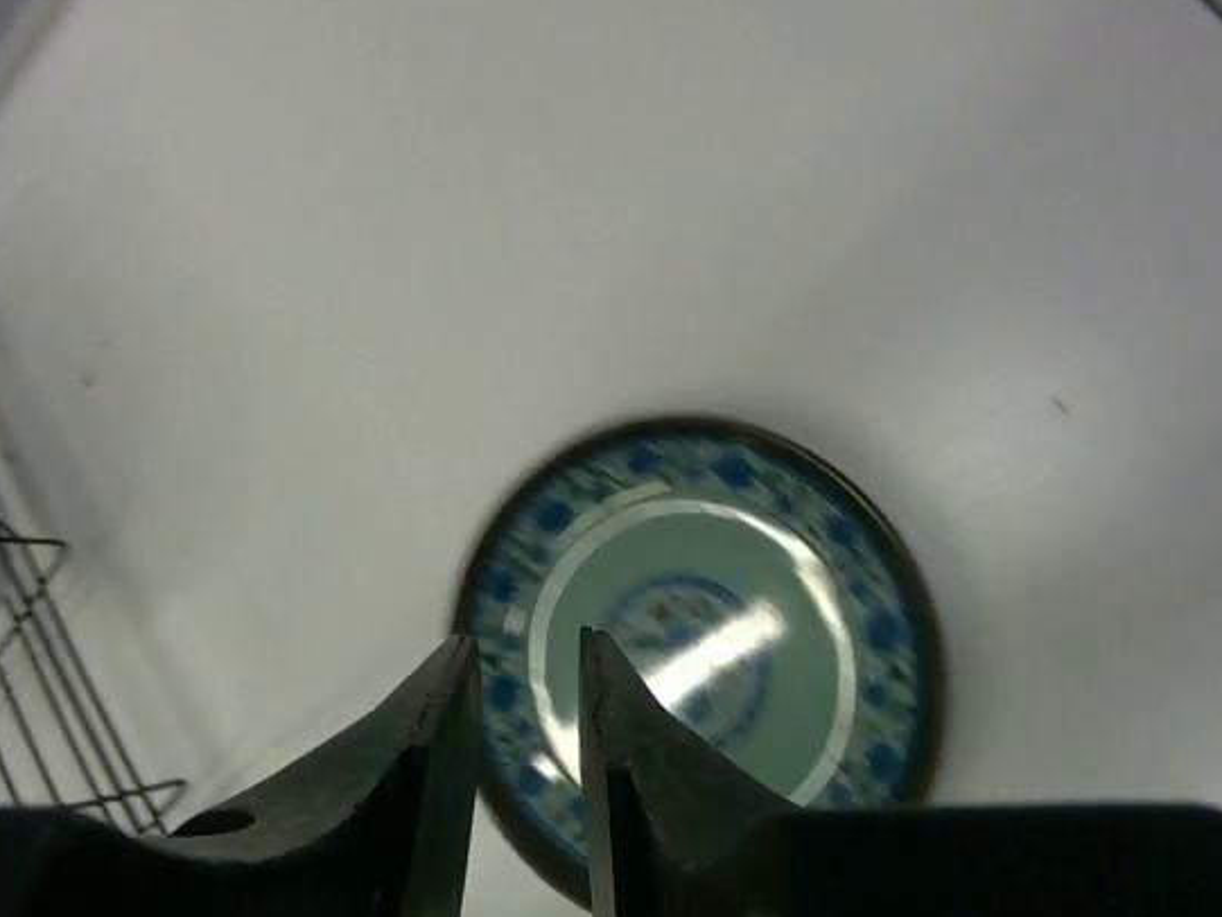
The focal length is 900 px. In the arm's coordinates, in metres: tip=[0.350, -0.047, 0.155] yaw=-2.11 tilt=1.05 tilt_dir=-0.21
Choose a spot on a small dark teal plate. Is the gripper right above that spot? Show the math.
Small dark teal plate: at (703, 631)
Spot straight below the gripper: (766, 632)
Error right in the image ≈ -0.018 m
Error up in the image ≈ 0.001 m
Image right, in the arm's axes = (cos(yaw), sin(yaw)) = (cos(-2.11), sin(-2.11)) = (-0.513, -0.858)
Image up, in the arm's axes = (-sin(yaw), cos(yaw)) = (0.858, -0.513)
Move = error right * image right + error up * image up = -0.018 * (-0.513, -0.858) + 0.001 * (0.858, -0.513) = (0.010, 0.015) m
Target = tip + move = (0.350, -0.047) + (0.010, 0.015) = (0.360, -0.032) m
Length of the move = sqrt(0.010^2 + 0.015^2) = 0.018 m
Lined up (within 0.02 m)? 0.018 < 0.02, so yes
